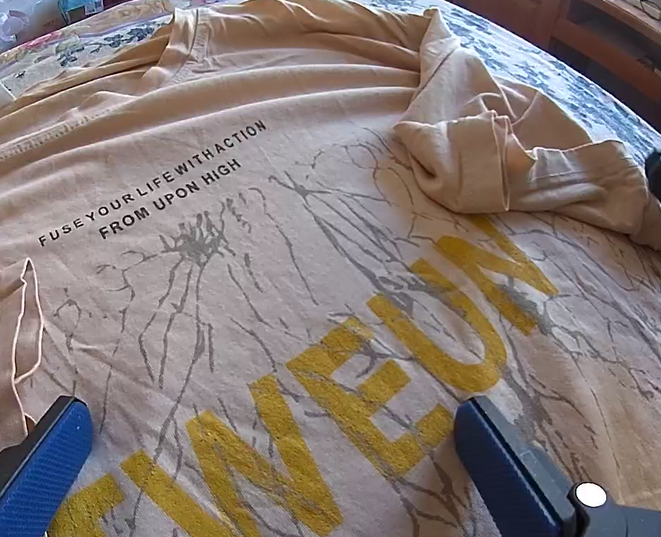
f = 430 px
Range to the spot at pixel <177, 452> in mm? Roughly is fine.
around 96mm

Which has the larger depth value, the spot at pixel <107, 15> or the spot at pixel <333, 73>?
the spot at pixel <107, 15>

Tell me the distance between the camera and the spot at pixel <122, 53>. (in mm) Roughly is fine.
around 210mm

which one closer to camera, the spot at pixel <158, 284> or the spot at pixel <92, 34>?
the spot at pixel <158, 284>

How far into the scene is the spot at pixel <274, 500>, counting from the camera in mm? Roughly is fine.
around 92mm

